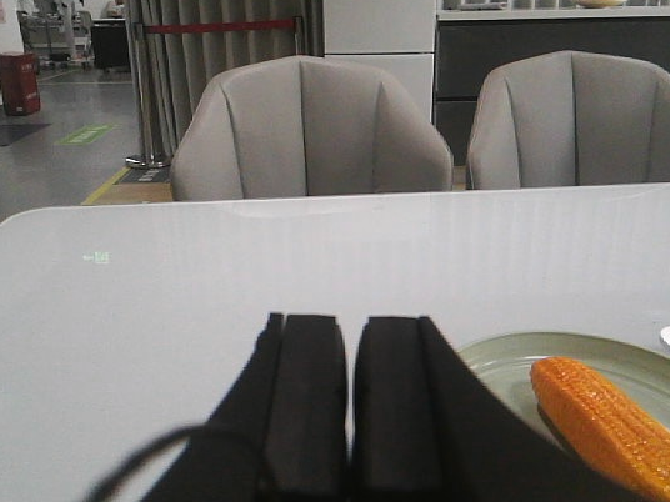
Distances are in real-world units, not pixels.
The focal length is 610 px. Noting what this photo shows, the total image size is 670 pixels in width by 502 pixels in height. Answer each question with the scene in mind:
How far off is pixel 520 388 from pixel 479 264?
237 mm

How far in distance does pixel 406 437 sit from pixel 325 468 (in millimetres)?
13

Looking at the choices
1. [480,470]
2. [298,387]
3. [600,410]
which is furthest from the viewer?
[600,410]

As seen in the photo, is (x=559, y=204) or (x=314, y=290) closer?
(x=314, y=290)

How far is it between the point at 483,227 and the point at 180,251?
0.362 meters

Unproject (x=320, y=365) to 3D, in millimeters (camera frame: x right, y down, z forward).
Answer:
(-2, 18, 96)

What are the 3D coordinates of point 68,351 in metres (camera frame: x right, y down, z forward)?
(-0.218, 0.081, 0.517)

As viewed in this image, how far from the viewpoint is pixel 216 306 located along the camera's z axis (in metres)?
0.583

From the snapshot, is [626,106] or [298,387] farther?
[626,106]

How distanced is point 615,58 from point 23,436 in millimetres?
1180

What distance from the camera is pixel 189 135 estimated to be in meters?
1.043

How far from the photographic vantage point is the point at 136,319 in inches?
22.24

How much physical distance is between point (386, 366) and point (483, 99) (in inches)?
44.38

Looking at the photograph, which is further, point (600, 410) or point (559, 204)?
point (559, 204)

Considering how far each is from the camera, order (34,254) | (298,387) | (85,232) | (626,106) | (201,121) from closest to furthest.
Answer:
1. (298,387)
2. (34,254)
3. (85,232)
4. (201,121)
5. (626,106)

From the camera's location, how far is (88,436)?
0.419 metres

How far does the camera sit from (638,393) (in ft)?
1.378

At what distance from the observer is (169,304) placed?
589mm

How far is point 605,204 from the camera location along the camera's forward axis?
82.0 centimetres

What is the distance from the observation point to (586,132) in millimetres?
1173

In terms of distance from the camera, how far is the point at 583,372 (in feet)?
1.264

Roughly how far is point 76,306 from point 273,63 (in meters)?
0.701

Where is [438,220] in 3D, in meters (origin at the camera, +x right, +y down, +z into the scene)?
(0.132, -0.039, 0.778)
